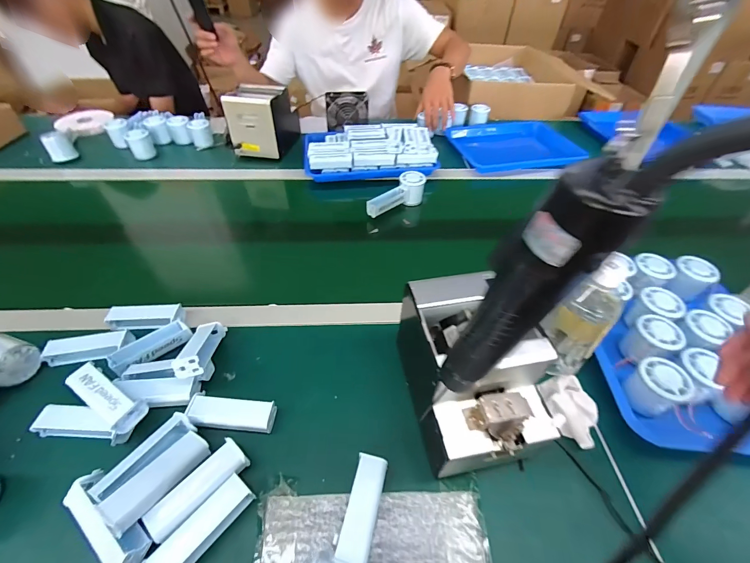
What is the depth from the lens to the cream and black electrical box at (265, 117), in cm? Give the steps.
Opposite edges: (226, 121), (299, 121)
Actual size across the line of sight ≈ 19.2 cm
Apparent size = 299 - 226 = 73 px
Focal length ≈ 340 px
Distance from the camera = focal length * actual size / apparent size = 340 * 19.2 / 73 = 89.4 cm
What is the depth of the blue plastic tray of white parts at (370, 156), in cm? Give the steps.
Opposite edges: (304, 157), (438, 151)
Actual size across the line of sight ≈ 34.8 cm
Apparent size = sqrt((438 - 304)^2 + (157 - 151)^2) = 134 px
Distance from the camera = focal length * actual size / apparent size = 340 * 34.8 / 134 = 88.3 cm
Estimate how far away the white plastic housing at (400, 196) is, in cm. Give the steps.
Opposite edges: (366, 202), (425, 184)
Actual size across the line of sight ≈ 13.3 cm
Apparent size = sqrt((425 - 366)^2 + (202 - 184)^2) = 62 px
Distance from the camera = focal length * actual size / apparent size = 340 * 13.3 / 62 = 72.9 cm
